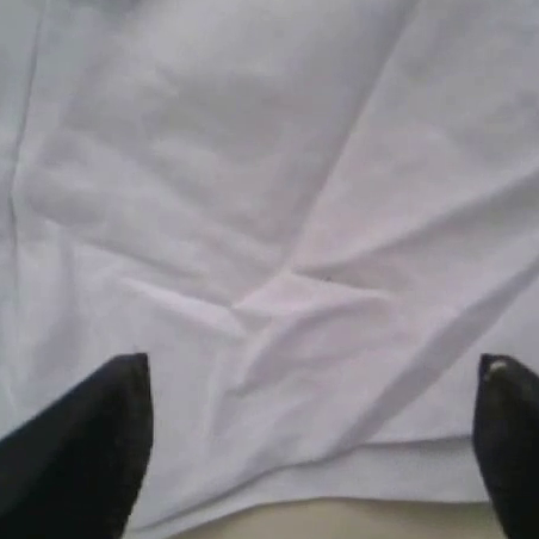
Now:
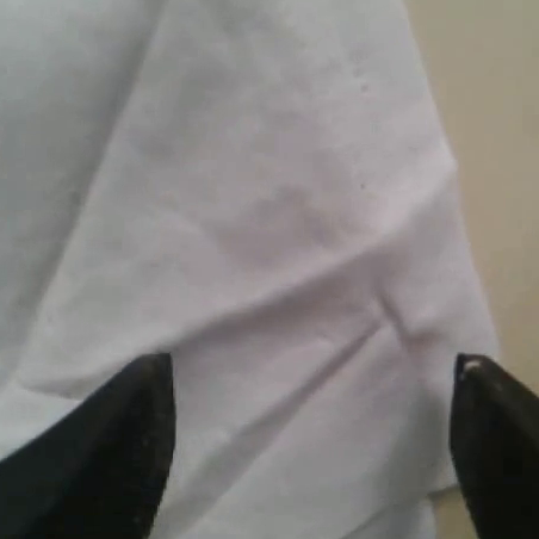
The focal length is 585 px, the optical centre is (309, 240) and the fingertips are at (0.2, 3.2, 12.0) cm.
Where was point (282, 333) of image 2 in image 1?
[510, 223]
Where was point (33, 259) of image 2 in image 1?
[315, 165]
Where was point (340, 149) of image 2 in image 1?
out of view
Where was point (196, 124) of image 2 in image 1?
[453, 48]
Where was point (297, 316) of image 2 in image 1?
[524, 206]
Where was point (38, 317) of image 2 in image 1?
[311, 214]
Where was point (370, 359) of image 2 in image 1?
out of view
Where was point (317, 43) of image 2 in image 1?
out of view
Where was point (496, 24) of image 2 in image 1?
out of view
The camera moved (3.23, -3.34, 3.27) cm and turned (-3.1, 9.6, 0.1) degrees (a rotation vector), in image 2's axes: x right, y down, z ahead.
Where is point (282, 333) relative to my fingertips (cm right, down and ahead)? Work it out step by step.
In image 1: (510, 223)
Lens distortion: small
Without the rotation = (510, 223) rotated by (3.1, -9.6, -0.1) degrees = (406, 192)
Shift in y = 192 - 333 = -141 px
Pixels from centre = 192 - 240 = -48 px
Depth = (focal length * move down - pixels from centre * move ahead) / shift = (585 * (-3.34) - (-48) * 3.27) / (-141) = (-1953.9 - (-156.96)) / (-141) = -1796.94 / (-141) = 12.7 cm
Right of the camera = (x - centre x) * depth / focal length = (282 - 309) * 12.7 / 585 = -0.6 cm
Down from the camera = (y - centre y) * depth / focal length = (333 - 240) * 12.7 / 585 = 2.0 cm
From the fingertips = (right, down, depth) - fingertips = (-0.6, 2.0, 12.7) - (0.2, 3.2, 12.0) = (-0.8, -1.2, 0.7) cm
Between the fingers? maybe
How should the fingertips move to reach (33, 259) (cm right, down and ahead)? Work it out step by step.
In image 1: (315, 165)
Lens distortion: small
Without the rotation = (315, 165) rotated by (3.1, -9.6, -0.1) degrees = (216, 131)
Shift in x = 216 - 33 = 183 px
Pixels from centre = 216 - 309 = -93 px
Depth = (focal length * move right - pixels from centre * move ahead) / shift = (585 * 3.23 - (-93) * 3.27) / 183 = (1889.55 - (-304.11)) / 183 = 2193.66 / 183 = 12.0 cm
Right of the camera = (x - centre x) * depth / focal length = (33 - 309) * 12.0 / 585 = -5.7 cm
Down from the camera = (y - centre y) * depth / focal length = (259 - 240) * 12.0 / 585 = 0.4 cm
From the fingertips = (right, down, depth) - fingertips = (-5.7, 0.4, 12.0) - (0.2, 3.2, 12.0) = (-5.9, -2.8, 0.0) cm
Between the fingers? no
